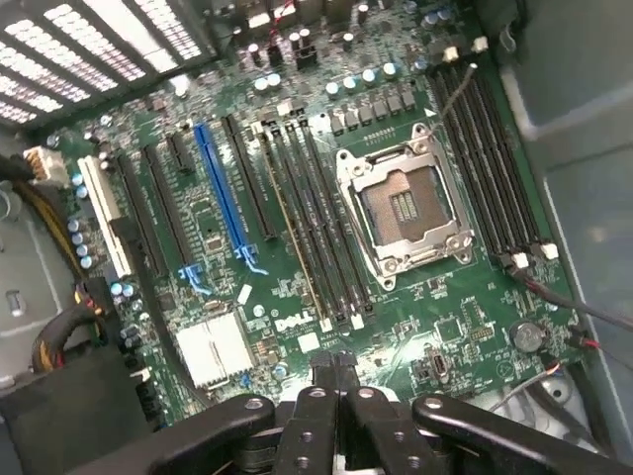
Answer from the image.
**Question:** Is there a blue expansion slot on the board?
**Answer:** Yes, there is a long blue expansion slot on the board.

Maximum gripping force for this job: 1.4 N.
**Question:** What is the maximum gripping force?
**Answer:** 1.4 N

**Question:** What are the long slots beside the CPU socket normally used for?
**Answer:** They are normally used to hold memory modules.

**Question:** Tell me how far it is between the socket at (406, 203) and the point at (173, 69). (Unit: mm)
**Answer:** 189 millimetres

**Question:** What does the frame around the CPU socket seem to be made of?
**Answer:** It seems to be made of metal.

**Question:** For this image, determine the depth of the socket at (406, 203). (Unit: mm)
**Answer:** 273 millimetres

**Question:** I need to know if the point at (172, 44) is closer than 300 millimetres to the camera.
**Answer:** yes

